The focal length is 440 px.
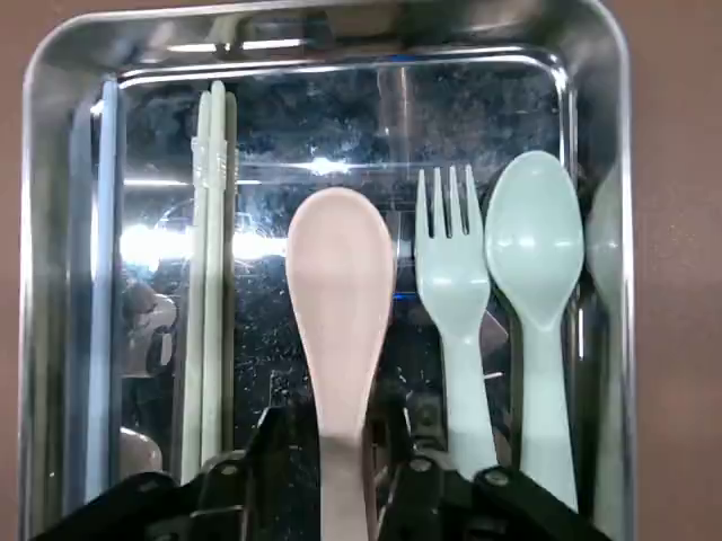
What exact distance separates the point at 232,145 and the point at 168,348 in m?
0.081

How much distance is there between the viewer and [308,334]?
0.463ft

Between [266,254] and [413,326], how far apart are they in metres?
0.061

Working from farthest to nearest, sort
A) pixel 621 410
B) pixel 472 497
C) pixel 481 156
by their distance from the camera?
pixel 481 156
pixel 621 410
pixel 472 497

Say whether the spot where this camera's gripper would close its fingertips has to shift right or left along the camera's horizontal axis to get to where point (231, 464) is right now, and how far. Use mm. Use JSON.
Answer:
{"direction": "left", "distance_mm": 24}

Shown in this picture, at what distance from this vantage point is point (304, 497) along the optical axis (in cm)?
16.0

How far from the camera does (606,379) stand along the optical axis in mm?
141

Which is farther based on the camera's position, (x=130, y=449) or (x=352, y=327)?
(x=130, y=449)

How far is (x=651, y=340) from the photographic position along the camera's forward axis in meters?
0.151

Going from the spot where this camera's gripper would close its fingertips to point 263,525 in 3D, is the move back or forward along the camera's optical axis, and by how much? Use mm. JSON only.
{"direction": "back", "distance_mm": 35}

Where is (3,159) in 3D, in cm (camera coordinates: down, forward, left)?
(-4.6, 17.7, 14.7)

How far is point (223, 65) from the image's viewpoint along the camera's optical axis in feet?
0.543

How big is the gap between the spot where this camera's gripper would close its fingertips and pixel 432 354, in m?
0.042

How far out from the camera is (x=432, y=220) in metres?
0.154

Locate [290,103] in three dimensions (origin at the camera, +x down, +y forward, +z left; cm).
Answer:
(-6.4, 16.4, 2.7)

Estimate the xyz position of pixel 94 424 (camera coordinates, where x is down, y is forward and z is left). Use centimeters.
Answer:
(5.8, 16.5, 10.2)

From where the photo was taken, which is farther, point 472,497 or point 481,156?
point 481,156

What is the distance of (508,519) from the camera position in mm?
92

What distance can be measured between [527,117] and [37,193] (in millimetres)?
176

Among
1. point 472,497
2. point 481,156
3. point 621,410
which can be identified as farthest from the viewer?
point 481,156

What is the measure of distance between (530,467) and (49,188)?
19.6 cm

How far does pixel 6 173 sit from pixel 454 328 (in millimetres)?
189

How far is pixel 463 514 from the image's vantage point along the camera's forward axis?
97mm

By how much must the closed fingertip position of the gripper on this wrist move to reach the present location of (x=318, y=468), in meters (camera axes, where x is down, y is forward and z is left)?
(0.017, 0.004, 0.008)

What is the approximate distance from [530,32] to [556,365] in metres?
0.114

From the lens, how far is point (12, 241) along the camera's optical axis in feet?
0.578

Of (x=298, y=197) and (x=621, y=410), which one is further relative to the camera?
(x=298, y=197)
